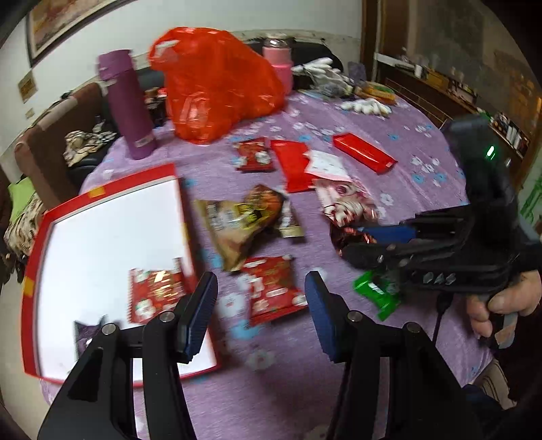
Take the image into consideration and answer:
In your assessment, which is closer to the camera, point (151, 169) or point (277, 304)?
point (277, 304)

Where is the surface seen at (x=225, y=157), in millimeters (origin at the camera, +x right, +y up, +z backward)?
(-54, 99, -308)

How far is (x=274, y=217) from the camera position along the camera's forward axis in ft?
0.649

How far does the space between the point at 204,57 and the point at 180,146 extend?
0.171 meters

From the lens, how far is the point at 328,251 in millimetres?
204

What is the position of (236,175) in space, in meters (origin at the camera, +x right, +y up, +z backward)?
(-0.034, 0.065, -0.285)

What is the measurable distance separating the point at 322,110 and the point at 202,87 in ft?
0.880

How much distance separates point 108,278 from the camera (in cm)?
18.0

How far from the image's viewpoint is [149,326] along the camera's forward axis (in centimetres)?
6.7

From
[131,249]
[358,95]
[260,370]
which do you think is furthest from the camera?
[358,95]

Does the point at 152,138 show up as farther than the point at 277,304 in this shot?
Yes

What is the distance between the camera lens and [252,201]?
0.201 metres

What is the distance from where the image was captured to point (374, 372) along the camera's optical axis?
4.5 centimetres

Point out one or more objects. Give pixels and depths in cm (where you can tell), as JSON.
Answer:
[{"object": "pink flask", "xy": [281, 64], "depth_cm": 42.1}, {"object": "red packet", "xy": [274, 288], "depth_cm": 15.2}, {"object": "orange bag", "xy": [217, 85], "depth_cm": 30.5}, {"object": "long red bar", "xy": [364, 152], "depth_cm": 29.1}, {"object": "red tray", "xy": [34, 264]}, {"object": "counter", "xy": [423, 162], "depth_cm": 29.9}]

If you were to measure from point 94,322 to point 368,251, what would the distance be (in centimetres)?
27.2

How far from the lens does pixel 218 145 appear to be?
341 mm

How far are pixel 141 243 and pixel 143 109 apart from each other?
25.0 cm

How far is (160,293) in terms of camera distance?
6.18 inches
